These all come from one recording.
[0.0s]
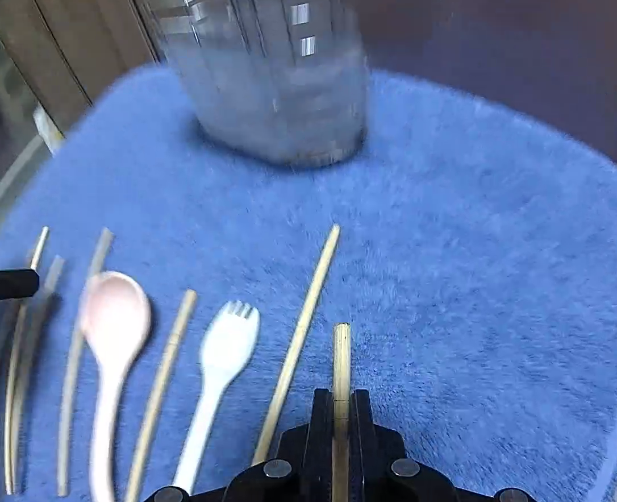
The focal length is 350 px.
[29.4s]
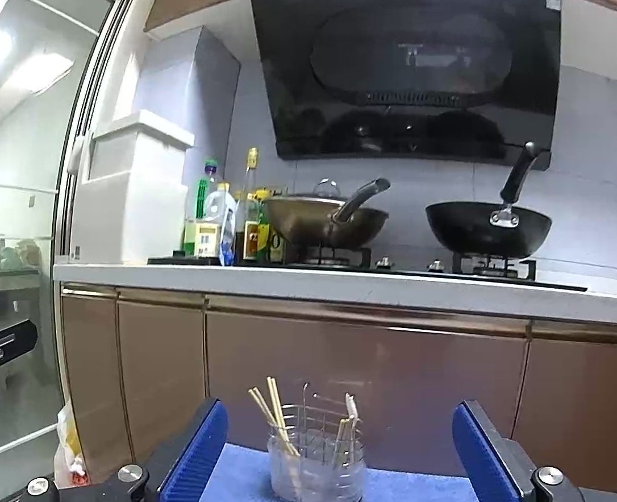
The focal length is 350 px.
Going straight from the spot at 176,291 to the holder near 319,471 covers 42.3 cm.
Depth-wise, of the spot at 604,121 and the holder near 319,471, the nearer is the holder near 319,471.
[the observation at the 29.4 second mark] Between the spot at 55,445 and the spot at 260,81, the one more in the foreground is the spot at 55,445.
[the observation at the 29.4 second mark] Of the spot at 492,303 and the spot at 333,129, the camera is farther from the spot at 333,129.
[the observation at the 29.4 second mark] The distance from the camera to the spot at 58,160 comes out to 96.6 cm.
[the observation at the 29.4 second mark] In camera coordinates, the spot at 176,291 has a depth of 64.4 cm.
